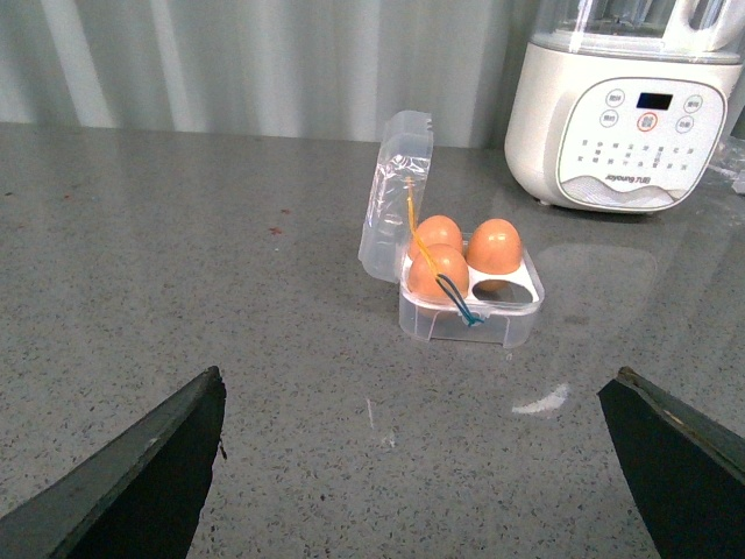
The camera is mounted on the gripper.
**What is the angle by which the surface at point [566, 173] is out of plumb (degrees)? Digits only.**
2

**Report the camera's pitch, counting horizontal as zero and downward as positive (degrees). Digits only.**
32

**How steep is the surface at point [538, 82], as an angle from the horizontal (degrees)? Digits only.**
88

